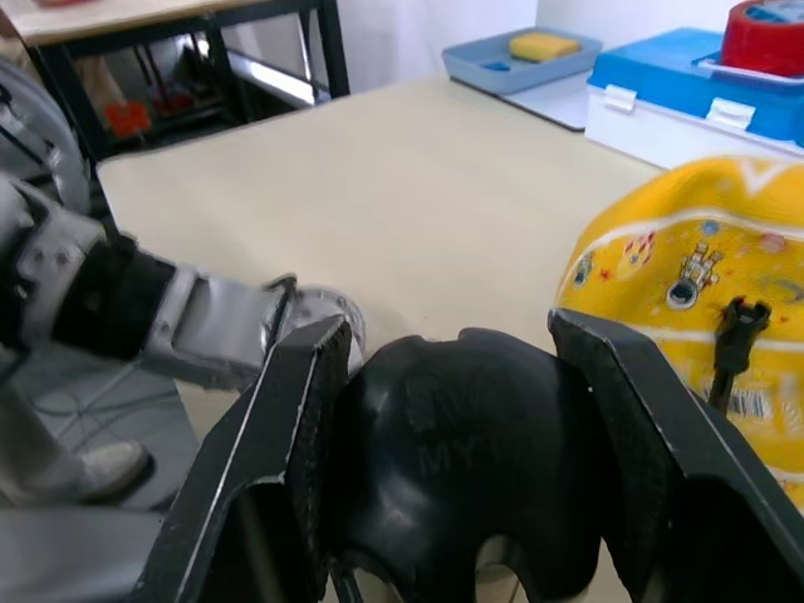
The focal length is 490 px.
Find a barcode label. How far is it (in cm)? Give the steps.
Position in the image: (746, 402)
Edges: (729, 404), (770, 404)
Size in the image = 770 − 729 = 41 px
True size ≈ 1.9 cm
Depth = focal length × true size ÷ size in the image = 490 × 1.9 ÷ 41 = 22.7 cm
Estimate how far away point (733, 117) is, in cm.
47.2
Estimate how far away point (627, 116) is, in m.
0.563
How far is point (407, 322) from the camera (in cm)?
39.7
